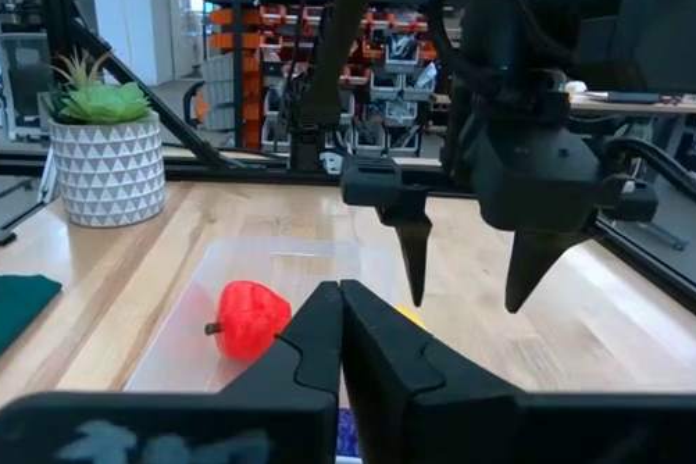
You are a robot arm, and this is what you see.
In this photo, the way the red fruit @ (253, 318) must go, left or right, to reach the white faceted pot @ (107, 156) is left.
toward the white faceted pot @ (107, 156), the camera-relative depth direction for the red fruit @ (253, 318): farther
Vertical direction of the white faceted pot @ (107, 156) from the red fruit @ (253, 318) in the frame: up
